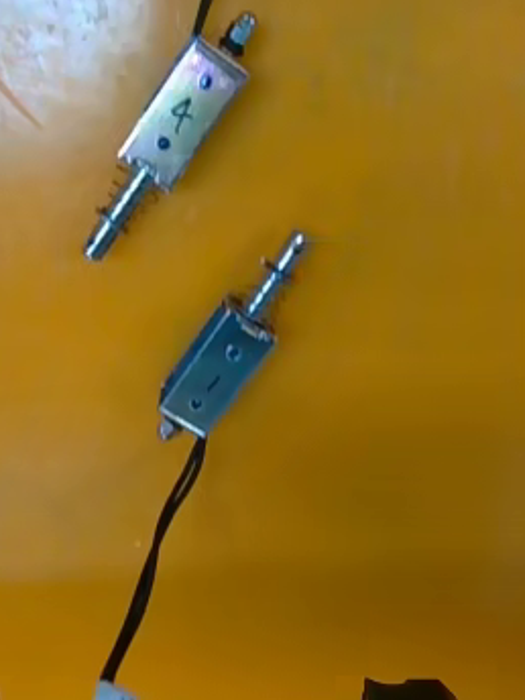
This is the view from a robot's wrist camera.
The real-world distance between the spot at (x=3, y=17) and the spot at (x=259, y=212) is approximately 7 cm.
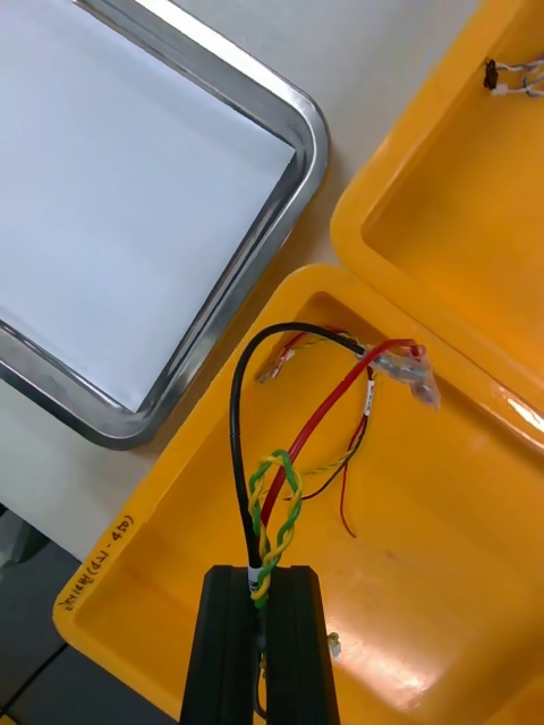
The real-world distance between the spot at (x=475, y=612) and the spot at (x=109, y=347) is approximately 33 cm.
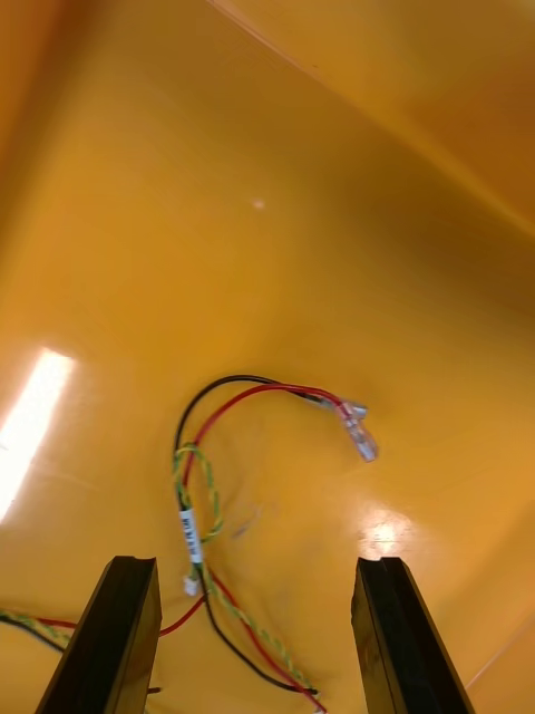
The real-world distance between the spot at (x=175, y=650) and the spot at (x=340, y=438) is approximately 12 cm.
